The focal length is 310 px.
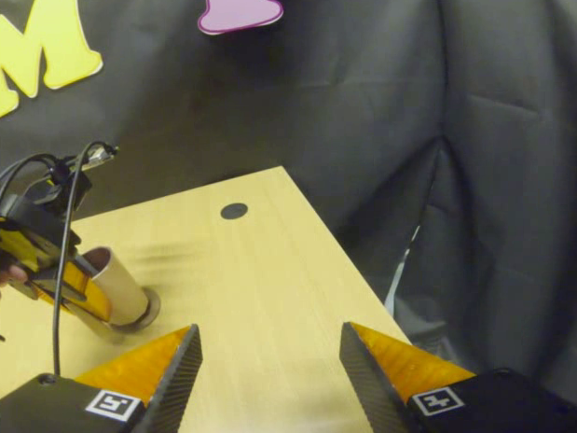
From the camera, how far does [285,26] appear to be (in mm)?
480

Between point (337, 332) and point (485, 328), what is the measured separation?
62.5 cm

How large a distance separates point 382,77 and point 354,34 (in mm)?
125

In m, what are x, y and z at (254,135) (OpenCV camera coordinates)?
(-0.073, -0.201, 0.638)

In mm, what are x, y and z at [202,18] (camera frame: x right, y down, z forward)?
(-157, -422, 433)

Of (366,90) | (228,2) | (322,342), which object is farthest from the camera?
(366,90)

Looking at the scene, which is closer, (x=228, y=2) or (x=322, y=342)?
(x=322, y=342)

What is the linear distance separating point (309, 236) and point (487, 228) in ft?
1.456

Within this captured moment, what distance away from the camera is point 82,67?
0.442 metres

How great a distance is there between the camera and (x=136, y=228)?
601 mm

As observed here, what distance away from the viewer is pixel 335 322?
35.3 centimetres

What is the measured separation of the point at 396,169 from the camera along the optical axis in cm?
70.7

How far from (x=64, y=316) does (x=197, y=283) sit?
260 mm

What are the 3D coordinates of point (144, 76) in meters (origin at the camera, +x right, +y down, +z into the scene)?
(-0.287, -0.317, 0.492)

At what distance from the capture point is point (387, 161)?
692 mm

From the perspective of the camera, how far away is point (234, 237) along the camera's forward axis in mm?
536

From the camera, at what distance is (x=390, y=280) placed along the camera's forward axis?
1.035 metres

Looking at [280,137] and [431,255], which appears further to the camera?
[431,255]

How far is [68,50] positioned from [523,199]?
39.28 inches

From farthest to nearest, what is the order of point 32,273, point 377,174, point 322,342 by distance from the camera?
point 377,174
point 322,342
point 32,273

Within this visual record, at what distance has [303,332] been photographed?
1.142 feet

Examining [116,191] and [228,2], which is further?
[116,191]

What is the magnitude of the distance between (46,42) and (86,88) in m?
0.178
